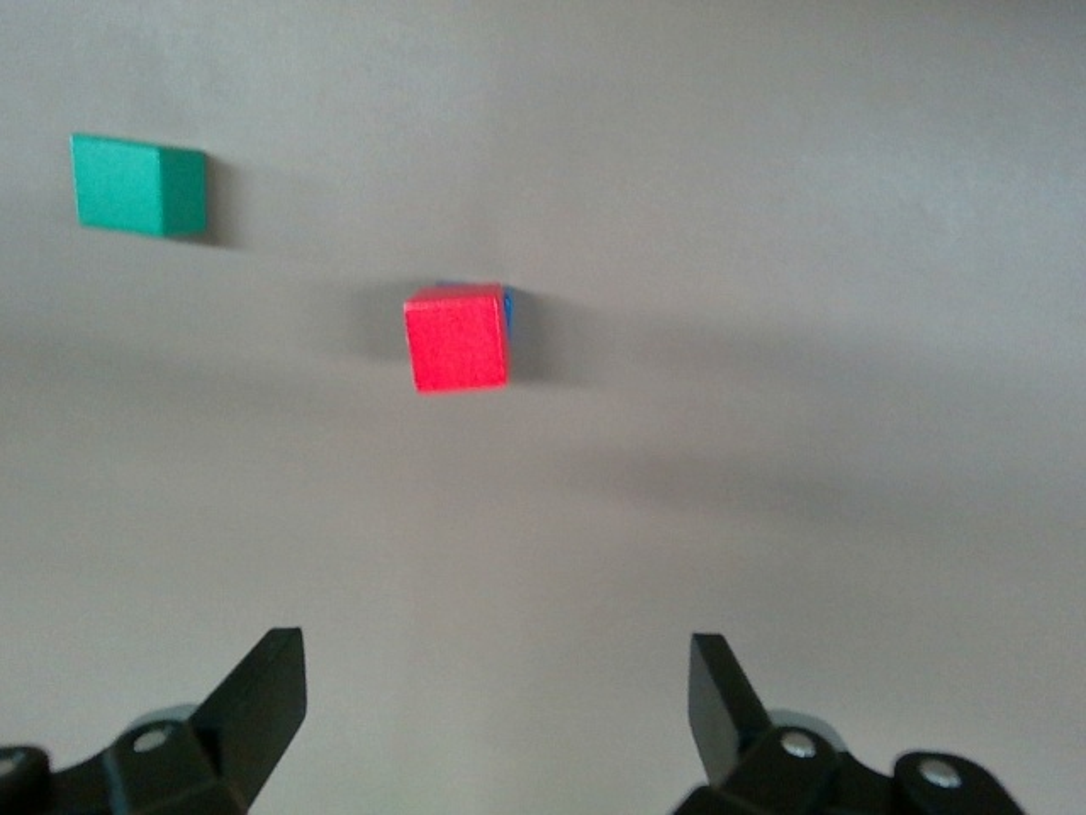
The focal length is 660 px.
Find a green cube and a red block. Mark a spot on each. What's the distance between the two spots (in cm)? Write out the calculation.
Green cube: pixel (133, 185), depth: about 36.2 cm
Red block: pixel (459, 343), depth: about 36.0 cm
Difference across the image: about 20.2 cm
Depth difference = 36.2 - 36.0 = 0.2 cm
Total distance = sqrt(difference across the image^2 + depth difference^2) = sqrt(20.2^2 + 0.2^2) = 20.2 cm
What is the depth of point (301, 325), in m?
0.434
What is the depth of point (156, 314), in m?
0.432
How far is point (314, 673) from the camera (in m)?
0.521
